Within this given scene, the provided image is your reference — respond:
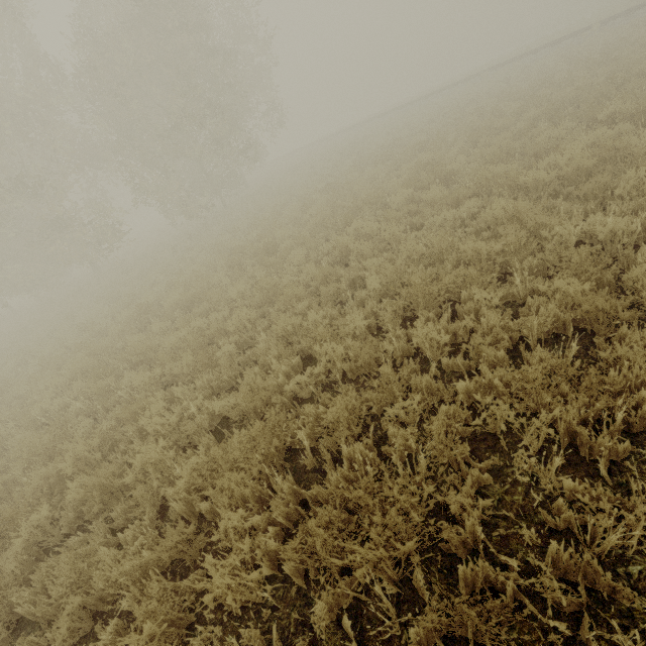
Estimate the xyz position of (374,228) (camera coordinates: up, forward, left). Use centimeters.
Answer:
(230, 787, -127)

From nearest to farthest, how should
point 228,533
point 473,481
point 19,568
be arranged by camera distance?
point 473,481 → point 228,533 → point 19,568

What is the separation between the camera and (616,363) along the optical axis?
3.33 metres

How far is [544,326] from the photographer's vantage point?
389 cm

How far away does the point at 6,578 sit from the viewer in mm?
3816

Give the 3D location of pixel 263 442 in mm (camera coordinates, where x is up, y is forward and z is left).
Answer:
(-1344, 3629, 663)

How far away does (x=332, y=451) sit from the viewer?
390cm

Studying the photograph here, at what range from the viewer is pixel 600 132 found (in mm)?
6953

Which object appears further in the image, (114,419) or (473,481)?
(114,419)

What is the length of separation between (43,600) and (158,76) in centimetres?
2155

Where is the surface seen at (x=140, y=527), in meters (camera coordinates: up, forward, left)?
(-2.44, 3.85, 2.17)

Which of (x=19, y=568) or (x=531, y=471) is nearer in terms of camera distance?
(x=531, y=471)

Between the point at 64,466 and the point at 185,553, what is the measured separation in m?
2.87

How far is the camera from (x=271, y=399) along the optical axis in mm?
4641

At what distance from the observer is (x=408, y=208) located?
8.26 metres

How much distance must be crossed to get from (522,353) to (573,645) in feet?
8.33

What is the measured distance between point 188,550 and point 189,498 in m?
0.57

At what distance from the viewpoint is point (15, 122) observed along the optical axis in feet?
52.4

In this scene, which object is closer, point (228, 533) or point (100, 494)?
point (228, 533)

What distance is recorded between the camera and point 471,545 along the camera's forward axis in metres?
2.58

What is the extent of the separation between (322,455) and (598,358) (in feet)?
10.6

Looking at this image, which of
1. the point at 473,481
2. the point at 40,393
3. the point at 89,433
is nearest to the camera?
the point at 473,481
